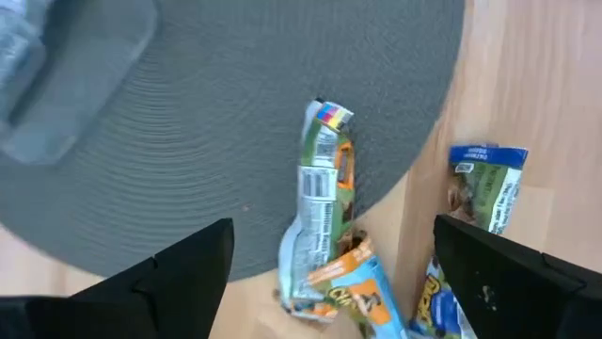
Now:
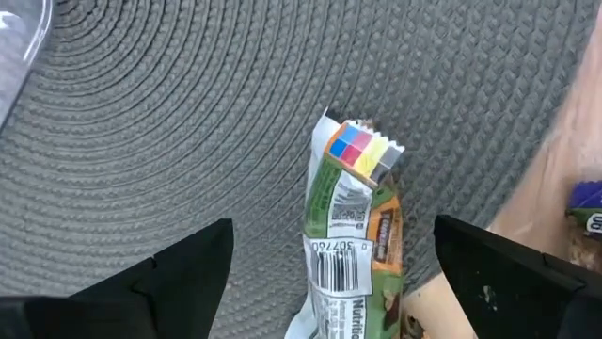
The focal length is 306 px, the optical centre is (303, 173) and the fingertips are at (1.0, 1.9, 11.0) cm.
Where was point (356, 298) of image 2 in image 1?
[327, 202]
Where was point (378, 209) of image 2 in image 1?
[340, 148]
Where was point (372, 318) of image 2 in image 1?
[336, 214]
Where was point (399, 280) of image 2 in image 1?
[352, 193]
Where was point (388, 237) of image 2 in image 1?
[346, 166]
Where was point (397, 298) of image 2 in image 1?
[351, 205]
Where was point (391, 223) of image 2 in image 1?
[348, 157]
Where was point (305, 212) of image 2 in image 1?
[300, 152]
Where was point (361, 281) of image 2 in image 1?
[330, 192]
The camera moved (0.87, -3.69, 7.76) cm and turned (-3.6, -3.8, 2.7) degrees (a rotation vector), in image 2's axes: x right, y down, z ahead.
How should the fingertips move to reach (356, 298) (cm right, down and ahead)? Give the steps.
In image 1: (327, 202)
Lens distortion: small
Corrected for the turn = (327, 202) rotated by (3.6, 3.8, -2.7) degrees = (348, 181)
Shift in y = 181 - 298 = -117 px
Pixels from centre = 181 - 173 = 8 px
Depth = (focal length * move down - pixels from centre * move ahead) / shift = (306 * (-3.69) - 8 * 7.76) / (-117) = (-1129.14 - 62.08) / (-117) = -1191.22 / (-117) = 10.2 cm
Right of the camera = (x - centre x) * depth / focal length = (356 - 303) * 10.2 / 306 = 1.8 cm
Down from the camera = (y - centre y) * depth / focal length = (298 - 173) * 10.2 / 306 = 4.2 cm
From the fingertips = (right, down, depth) - fingertips = (1.8, 4.2, 10.2) - (1.0, 1.9, 11.0) = (0.8, 2.3, -0.8) cm
Is that point where the fingertips would close? no
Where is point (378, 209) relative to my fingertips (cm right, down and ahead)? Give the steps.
In image 1: (340, 148)
Lens distortion: small
Corrected for the turn = (340, 148) rotated by (3.6, 3.8, -2.7) degrees = (359, 126)
Shift in y = 126 - 209 = -83 px
Pixels from centre = 126 - 173 = -47 px
Depth = (focal length * move down - pixels from centre * move ahead) / shift = (306 * (-3.69) - (-47) * 7.76) / (-83) = (-1129.14 - (-364.72)) / (-83) = -764.42 / (-83) = 9.2 cm
Right of the camera = (x - centre x) * depth / focal length = (378 - 303) * 9.2 / 306 = 2.3 cm
Down from the camera = (y - centre y) * depth / focal length = (209 - 173) * 9.2 / 306 = 1.1 cm
From the fingertips = (right, down, depth) - fingertips = (2.3, 1.1, 9.2) - (1.0, 1.9, 11.0) = (1.3, -0.8, -1.8) cm
Is that point where the fingertips would close? maybe
